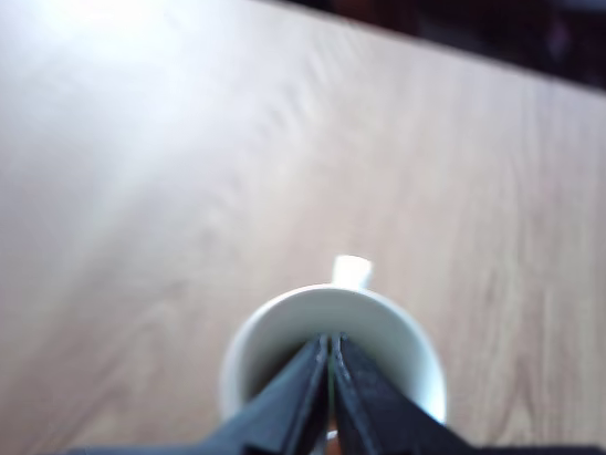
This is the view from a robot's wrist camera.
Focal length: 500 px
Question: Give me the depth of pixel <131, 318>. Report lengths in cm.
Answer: 27.4

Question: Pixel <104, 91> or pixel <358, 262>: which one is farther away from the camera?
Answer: pixel <104, 91>

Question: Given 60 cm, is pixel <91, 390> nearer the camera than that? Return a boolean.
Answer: True

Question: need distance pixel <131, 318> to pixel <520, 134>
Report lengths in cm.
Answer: 28.9

